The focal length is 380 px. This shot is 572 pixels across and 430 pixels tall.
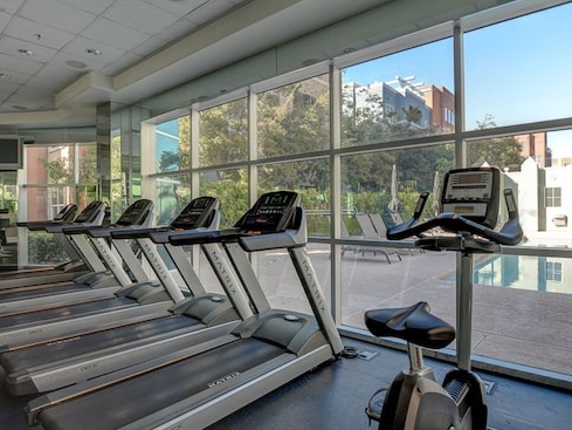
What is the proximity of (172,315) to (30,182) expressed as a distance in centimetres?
687

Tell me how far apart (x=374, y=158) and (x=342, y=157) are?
35 cm

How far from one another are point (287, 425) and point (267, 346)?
732 mm

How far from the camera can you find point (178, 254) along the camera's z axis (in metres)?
4.17

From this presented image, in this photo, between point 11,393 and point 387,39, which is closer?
point 11,393

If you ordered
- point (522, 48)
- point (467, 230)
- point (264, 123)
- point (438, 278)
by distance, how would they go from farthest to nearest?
point (264, 123), point (438, 278), point (522, 48), point (467, 230)

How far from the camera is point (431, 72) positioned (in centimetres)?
337

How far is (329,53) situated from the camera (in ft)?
12.4

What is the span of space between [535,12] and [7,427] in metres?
4.59

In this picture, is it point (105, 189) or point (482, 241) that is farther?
point (105, 189)

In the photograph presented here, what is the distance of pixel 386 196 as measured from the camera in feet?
12.3

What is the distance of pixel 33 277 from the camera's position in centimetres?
576

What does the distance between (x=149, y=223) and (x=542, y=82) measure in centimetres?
399

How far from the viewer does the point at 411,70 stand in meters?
3.54

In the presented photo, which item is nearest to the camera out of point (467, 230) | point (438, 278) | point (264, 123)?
point (467, 230)

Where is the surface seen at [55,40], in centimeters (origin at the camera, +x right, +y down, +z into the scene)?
(-283, -214, 464)

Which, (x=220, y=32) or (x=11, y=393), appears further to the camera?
(x=220, y=32)

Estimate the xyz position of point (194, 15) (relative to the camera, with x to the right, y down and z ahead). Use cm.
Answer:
(-98, -215, 405)

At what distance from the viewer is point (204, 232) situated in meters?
3.04

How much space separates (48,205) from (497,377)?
30.2 feet

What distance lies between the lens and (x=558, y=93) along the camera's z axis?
272 cm

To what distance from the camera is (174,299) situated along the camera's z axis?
4422 millimetres

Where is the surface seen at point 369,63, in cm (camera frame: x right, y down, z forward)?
(85, -155, 384)
